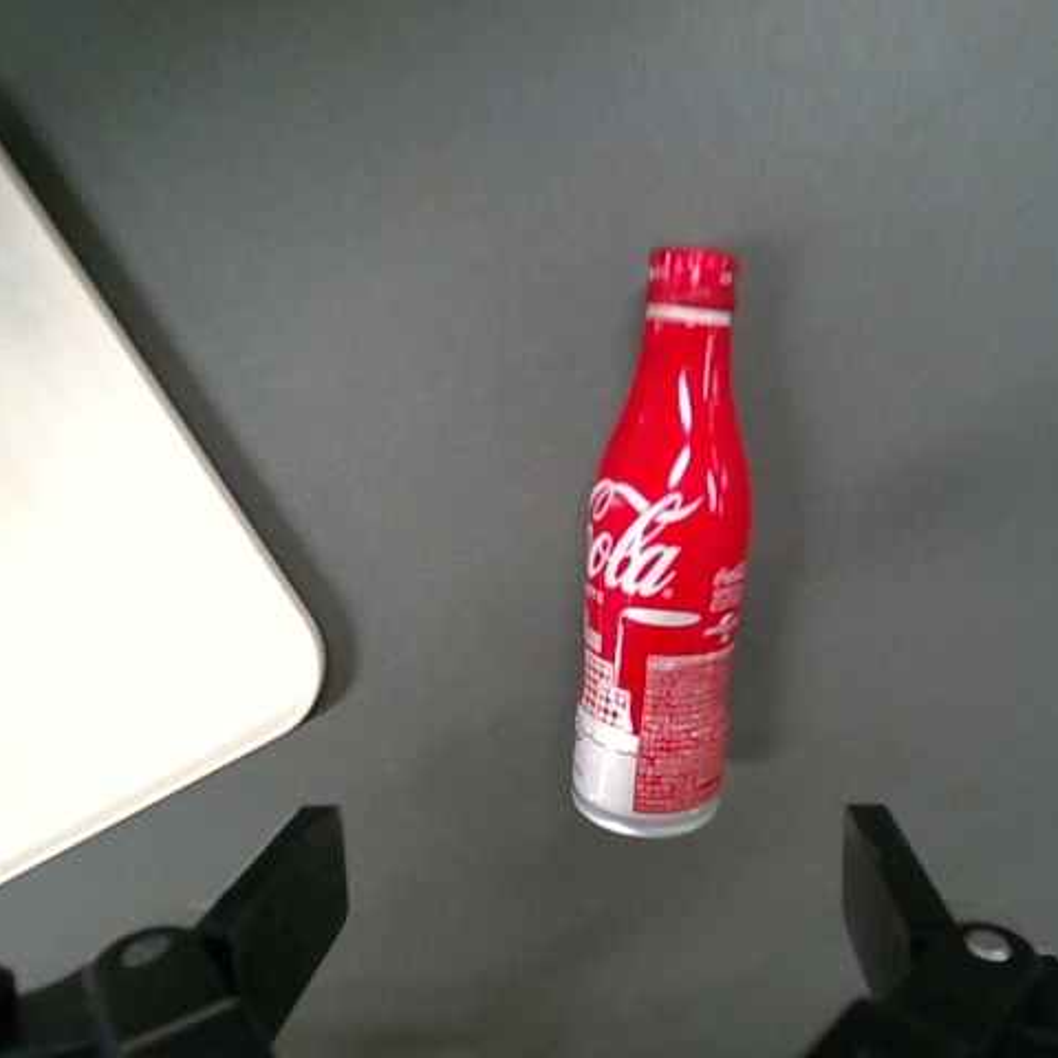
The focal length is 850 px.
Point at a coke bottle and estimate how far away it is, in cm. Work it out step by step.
Pixel: (668, 497)
Edges: (649, 836), (685, 247)
Apparent size = √((685 - 649)² + (836 - 247)²) = 590 px
Real size ≈ 18.6 cm
Depth = focal length · real size / apparent size = 850 · 18.6 / 590 = 26.8 cm
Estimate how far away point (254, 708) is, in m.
0.331
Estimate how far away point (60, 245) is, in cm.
29.6
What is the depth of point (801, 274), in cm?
28.4
